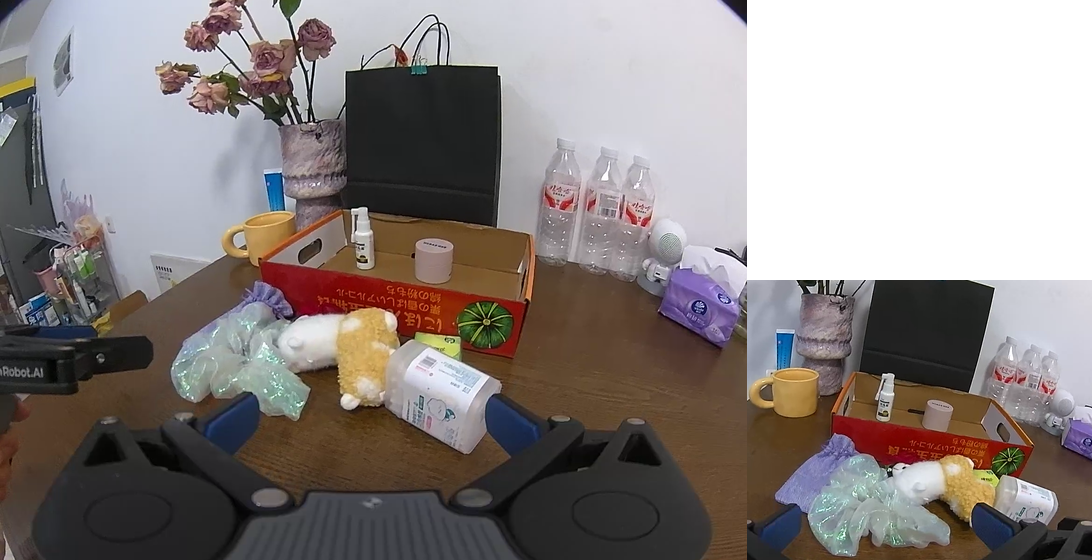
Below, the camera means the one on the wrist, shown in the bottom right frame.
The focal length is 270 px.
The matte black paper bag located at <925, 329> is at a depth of 0.55 meters.
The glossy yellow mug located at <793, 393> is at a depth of 0.46 meters.
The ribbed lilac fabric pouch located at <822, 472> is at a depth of 0.33 meters.
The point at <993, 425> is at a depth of 0.58 meters.
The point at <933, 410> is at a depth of 0.53 meters.
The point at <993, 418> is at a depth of 0.59 meters.
